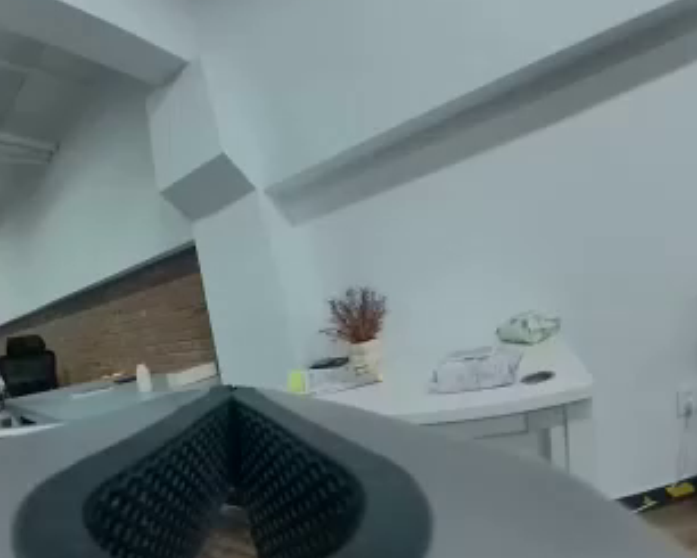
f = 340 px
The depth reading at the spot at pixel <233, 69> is 1.37 metres.
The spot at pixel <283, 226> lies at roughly 1.42 metres from the camera.
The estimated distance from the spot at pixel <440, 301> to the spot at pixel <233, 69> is 1.35 metres.
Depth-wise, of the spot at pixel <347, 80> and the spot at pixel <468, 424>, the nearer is the spot at pixel <468, 424>.
